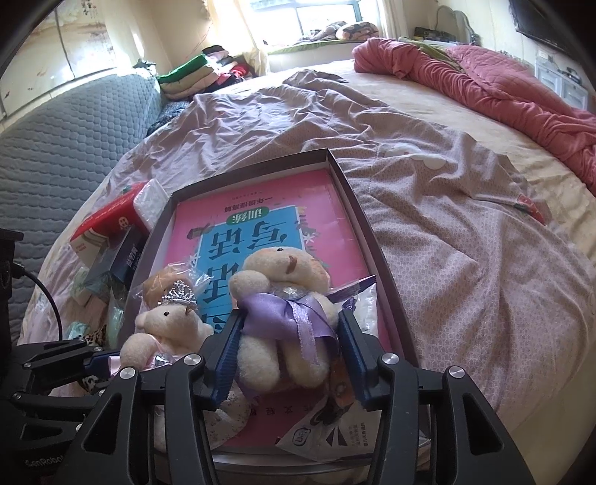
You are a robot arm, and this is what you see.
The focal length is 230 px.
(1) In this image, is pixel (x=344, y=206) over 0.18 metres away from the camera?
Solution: Yes.
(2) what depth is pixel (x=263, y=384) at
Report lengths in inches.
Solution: 3.7
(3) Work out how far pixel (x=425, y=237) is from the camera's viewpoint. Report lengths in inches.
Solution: 6.8
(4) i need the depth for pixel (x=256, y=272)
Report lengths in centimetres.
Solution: 12.4
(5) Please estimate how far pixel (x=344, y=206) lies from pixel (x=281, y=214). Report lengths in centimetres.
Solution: 6.7
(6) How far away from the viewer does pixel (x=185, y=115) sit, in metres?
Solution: 0.568
